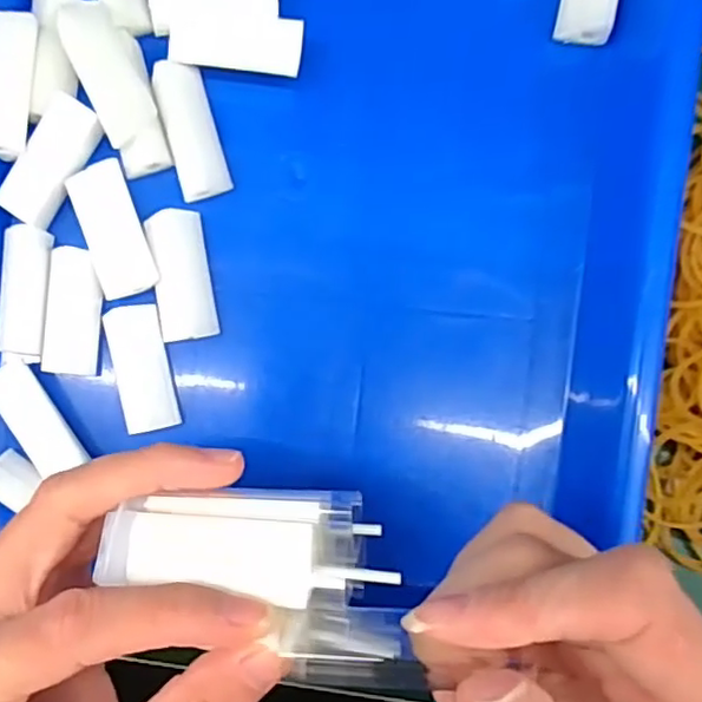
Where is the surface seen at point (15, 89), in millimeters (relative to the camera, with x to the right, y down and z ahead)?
(-118, -91, 234)

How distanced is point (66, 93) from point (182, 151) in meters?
0.044

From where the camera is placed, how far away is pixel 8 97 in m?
0.233

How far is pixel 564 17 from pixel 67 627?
259mm

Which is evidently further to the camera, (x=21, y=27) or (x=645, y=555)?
(x=21, y=27)

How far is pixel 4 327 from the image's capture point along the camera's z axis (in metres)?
0.240

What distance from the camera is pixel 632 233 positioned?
0.258 metres

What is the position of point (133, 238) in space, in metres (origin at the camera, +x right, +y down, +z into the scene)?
(-0.080, -0.040, 0.245)

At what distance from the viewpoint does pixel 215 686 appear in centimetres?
14.9

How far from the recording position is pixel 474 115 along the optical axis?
272 millimetres

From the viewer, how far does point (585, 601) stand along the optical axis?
0.144m

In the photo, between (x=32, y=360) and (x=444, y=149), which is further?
(x=444, y=149)

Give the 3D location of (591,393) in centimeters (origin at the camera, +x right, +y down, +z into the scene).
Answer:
(8.1, 1.6, 26.4)

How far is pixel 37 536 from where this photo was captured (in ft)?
0.529

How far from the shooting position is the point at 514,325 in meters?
0.271

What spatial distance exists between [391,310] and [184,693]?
0.515 feet

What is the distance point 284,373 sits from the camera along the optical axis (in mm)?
259

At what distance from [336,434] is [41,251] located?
0.416 feet

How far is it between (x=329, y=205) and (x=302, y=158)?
0.020m

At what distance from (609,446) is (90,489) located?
177mm
